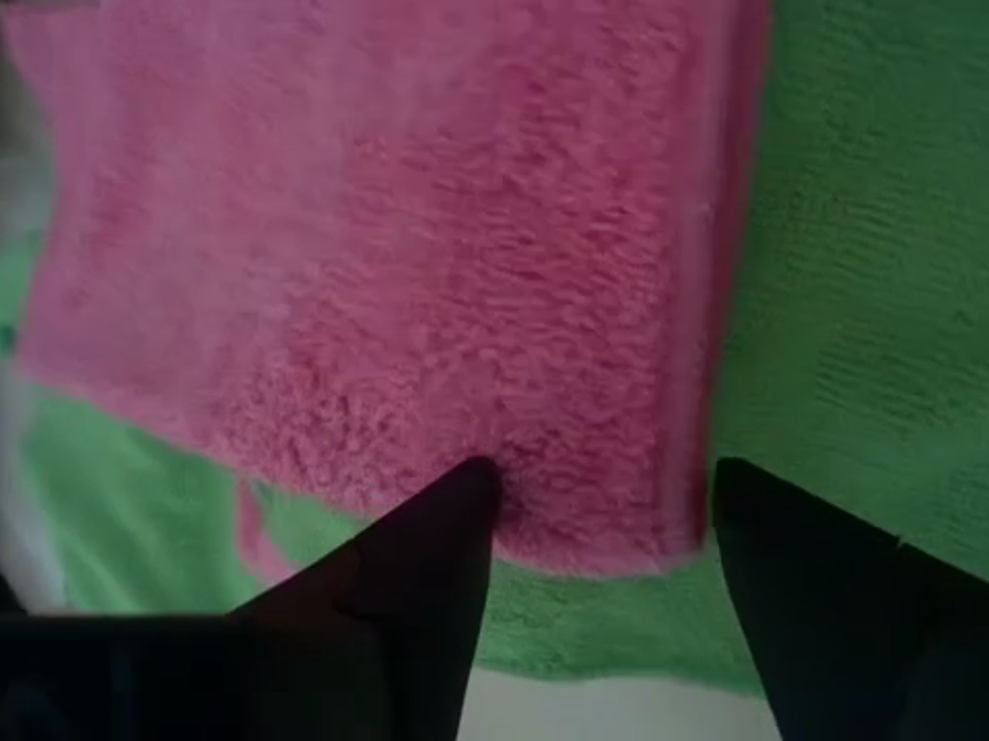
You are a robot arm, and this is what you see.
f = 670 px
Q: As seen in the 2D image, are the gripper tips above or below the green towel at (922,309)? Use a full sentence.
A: The gripper tips appear below the green towel at (922,309) in the 2D image.
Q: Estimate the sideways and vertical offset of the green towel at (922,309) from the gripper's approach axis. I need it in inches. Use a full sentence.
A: To line the gripper up with the green towel at (922,309) in its own frame, it should move 1.9 in to the right and 1.2 in up.
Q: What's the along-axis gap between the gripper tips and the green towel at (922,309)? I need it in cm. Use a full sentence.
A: The approach depth from the fingertips to the green towel at (922,309) is about 0.7 cm.
